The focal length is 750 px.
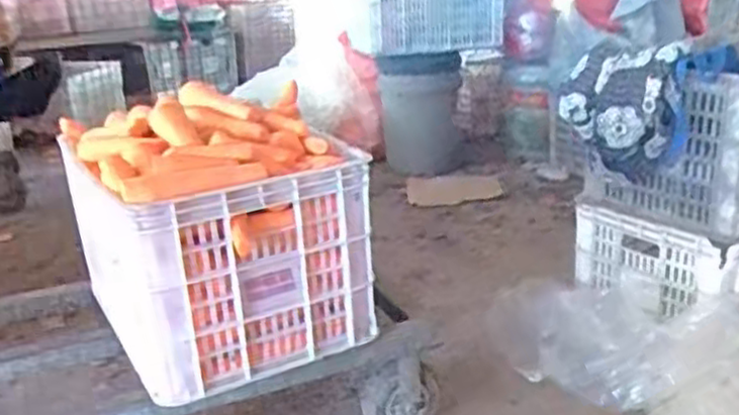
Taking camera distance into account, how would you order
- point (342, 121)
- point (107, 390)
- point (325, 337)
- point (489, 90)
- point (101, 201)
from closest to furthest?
point (101, 201) < point (325, 337) < point (107, 390) < point (342, 121) < point (489, 90)

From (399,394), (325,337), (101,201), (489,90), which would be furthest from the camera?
(489,90)

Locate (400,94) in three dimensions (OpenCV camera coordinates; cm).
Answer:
(10.9, -39.1, 260.3)

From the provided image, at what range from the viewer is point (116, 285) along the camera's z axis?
105.1cm

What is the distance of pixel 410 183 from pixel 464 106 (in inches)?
20.36

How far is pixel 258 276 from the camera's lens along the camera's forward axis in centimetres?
98.4

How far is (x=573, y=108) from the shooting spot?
4.196 feet

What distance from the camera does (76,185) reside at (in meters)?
1.043

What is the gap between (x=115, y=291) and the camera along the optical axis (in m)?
1.063

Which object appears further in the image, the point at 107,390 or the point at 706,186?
the point at 107,390

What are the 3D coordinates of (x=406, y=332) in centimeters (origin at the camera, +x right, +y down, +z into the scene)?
(5.8, 19.3, 114.8)

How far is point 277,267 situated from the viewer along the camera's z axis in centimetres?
99.2

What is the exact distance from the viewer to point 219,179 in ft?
3.224

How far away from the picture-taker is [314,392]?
127.7cm

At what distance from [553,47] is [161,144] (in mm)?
1864

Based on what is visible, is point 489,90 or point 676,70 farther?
point 489,90

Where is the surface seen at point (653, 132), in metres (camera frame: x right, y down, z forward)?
(0.467, -0.123, 1.217)

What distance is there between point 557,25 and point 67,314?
187.6cm

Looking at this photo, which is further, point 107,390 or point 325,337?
point 107,390

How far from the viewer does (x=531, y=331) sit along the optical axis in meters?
1.388

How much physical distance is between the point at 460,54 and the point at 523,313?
1273 mm

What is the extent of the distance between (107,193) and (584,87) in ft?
2.618

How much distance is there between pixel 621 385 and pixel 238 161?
727 millimetres
